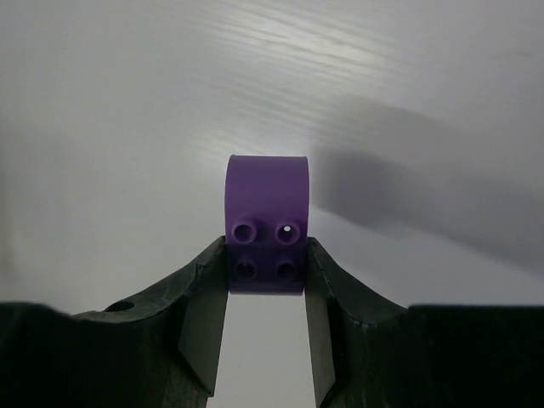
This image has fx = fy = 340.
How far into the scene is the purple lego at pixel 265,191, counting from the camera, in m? About 0.126 m.
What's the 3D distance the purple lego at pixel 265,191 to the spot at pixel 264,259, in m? About 0.027 m.
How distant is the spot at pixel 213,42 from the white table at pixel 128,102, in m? About 0.095 m.
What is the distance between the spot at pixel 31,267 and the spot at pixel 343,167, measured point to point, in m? About 0.459 m.
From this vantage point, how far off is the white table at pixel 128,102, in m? About 0.256 m.
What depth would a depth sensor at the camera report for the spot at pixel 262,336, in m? About 0.260 m.
